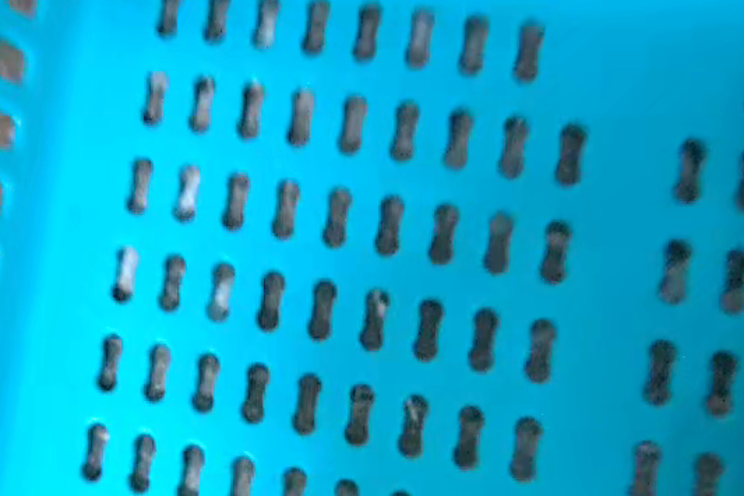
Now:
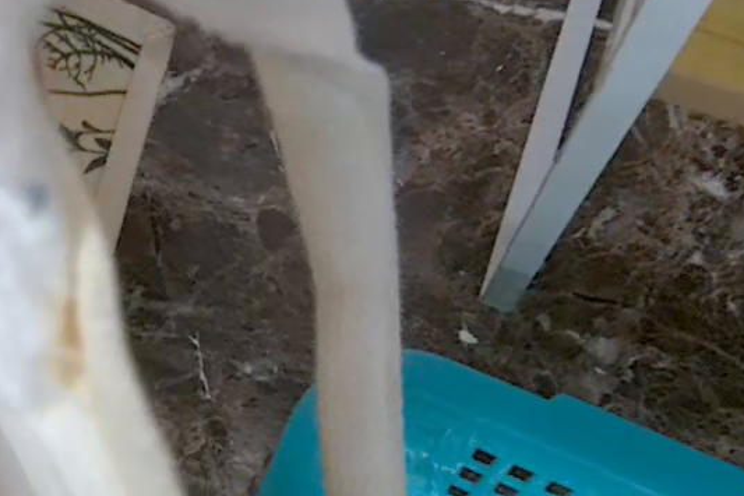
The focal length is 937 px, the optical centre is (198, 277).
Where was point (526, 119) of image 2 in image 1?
out of view
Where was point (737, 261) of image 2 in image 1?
out of view
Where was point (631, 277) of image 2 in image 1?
out of view
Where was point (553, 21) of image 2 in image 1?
out of view
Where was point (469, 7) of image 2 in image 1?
out of view
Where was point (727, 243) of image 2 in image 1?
out of view
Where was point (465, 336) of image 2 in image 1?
out of view
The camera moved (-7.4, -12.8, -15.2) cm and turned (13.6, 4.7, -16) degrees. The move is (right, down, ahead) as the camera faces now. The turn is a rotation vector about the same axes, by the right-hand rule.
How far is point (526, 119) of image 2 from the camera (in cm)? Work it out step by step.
Same point in image 1: out of view, so can't triangulate
Depth: about 39.2 cm
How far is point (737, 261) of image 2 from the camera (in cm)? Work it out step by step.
Same point in image 1: out of view, so can't triangulate
Depth: about 36.7 cm
